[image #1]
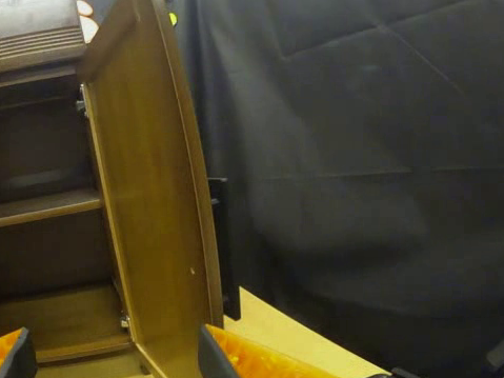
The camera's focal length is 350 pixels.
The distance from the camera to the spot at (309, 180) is 92.8cm.
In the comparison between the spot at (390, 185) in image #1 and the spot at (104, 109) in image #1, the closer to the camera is the spot at (104, 109) in image #1.
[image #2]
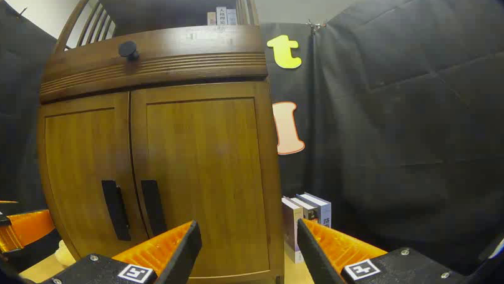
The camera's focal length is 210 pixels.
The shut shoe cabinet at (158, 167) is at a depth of 34.0cm.
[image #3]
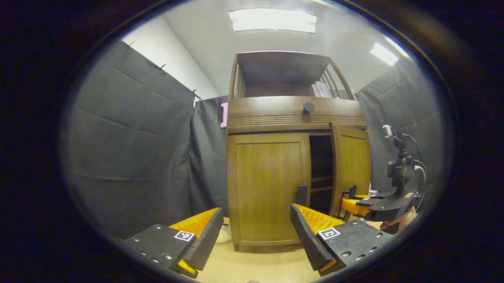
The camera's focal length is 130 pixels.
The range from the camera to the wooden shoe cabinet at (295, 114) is 37.3cm.
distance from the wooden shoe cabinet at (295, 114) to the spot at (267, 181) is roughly 25.0cm
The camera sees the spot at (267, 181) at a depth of 35.5cm.
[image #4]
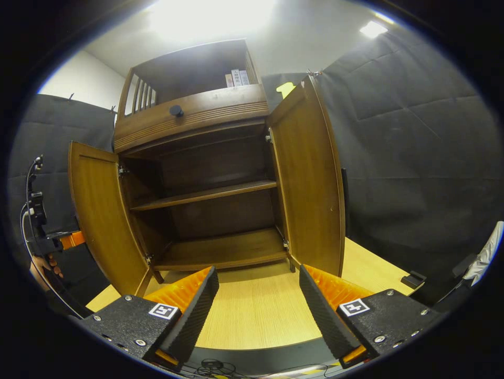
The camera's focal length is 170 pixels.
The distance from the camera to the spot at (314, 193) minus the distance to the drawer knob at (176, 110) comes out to -11.0cm.
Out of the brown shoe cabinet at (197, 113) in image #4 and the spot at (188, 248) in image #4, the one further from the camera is the spot at (188, 248) in image #4.
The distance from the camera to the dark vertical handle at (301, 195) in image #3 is 30.6cm.
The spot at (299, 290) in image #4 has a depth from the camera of 43.4cm.
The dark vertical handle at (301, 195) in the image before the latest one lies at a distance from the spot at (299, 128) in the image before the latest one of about 22.4cm.
